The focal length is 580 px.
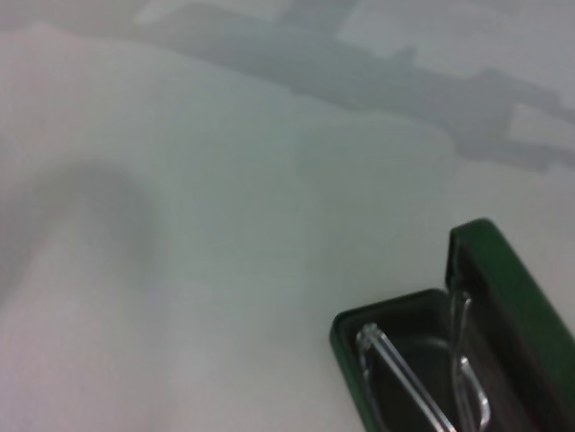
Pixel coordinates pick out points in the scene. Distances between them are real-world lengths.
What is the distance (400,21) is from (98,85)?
230 millimetres

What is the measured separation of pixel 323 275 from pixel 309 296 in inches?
0.58

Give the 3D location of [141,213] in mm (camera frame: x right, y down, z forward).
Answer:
(-77, -2, 306)

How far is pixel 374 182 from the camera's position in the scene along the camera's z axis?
338 mm

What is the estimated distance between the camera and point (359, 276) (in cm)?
29.6

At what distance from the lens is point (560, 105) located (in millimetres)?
398

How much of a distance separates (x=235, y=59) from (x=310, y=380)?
23.0 centimetres

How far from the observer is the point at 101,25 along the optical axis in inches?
15.94

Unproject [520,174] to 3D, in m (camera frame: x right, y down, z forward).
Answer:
(0.142, -0.025, 0.353)

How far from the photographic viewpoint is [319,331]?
0.275 meters

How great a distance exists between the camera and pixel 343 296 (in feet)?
0.945

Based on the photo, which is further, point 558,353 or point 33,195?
point 33,195

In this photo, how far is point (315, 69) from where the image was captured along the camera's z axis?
0.397 meters

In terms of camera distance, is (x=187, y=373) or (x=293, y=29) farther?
(x=293, y=29)

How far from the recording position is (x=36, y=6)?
0.410 metres

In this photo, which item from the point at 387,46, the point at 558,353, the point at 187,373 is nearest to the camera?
the point at 558,353

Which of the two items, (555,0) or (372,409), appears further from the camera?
(555,0)

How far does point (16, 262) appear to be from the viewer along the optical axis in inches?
11.07

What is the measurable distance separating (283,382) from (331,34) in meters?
0.268

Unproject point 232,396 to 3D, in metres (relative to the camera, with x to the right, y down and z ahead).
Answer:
(-0.024, 0.078, 0.251)

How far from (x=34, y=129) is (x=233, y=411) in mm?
201

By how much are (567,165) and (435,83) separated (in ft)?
0.332

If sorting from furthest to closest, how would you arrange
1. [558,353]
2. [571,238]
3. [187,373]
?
1. [571,238]
2. [187,373]
3. [558,353]
